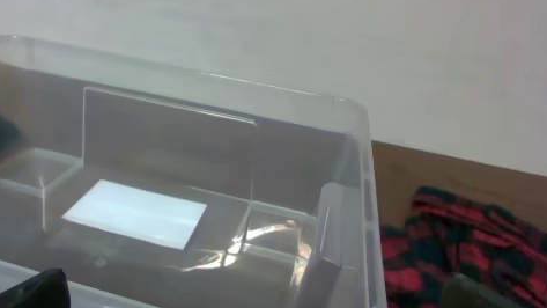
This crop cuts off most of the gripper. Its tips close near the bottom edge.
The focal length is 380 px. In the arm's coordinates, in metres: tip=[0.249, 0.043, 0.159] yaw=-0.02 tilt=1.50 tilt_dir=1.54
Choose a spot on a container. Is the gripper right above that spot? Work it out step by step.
Container: at (165, 178)
Where the gripper would land: below the image
Error right in the image ≈ -0.086 m
Error up in the image ≈ 0.284 m
Image right, in the arm's axes = (cos(yaw), sin(yaw)) = (cos(-0.02), sin(-0.02)) = (1.000, -0.020)
Image up, in the arm's axes = (-sin(yaw), cos(yaw)) = (0.020, 1.000)
Move = error right * image right + error up * image up = -0.086 * (1.000, -0.020) + 0.284 * (0.020, 1.000) = (-0.080, 0.286) m
Goal = tip + move = (0.249, 0.043) + (-0.080, 0.286) = (0.169, 0.329) m
Distance to move = sqrt((-0.080)^2 + 0.286^2) = 0.297 m
Lined up (within 0.02 m)? 0.297 >= 0.02, so no
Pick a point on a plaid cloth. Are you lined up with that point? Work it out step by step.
Plaid cloth: at (463, 236)
Where the gripper would land: below the image
Error right in the image ≈ 0.202 m
Error up in the image ≈ 0.202 m
Image right, in the arm's axes = (cos(yaw), sin(yaw)) = (cos(-0.02), sin(-0.02)) = (1.000, -0.020)
Image up, in the arm's axes = (-sin(yaw), cos(yaw)) = (0.020, 1.000)
Move = error right * image right + error up * image up = 0.202 * (1.000, -0.020) + 0.202 * (0.020, 1.000) = (0.206, 0.198) m
Goal = tip + move = (0.249, 0.043) + (0.206, 0.198) = (0.455, 0.241) m
Distance to move = sqrt(0.206^2 + 0.198^2) = 0.286 m
Lined up (within 0.02 m)? 0.286 >= 0.02, so no
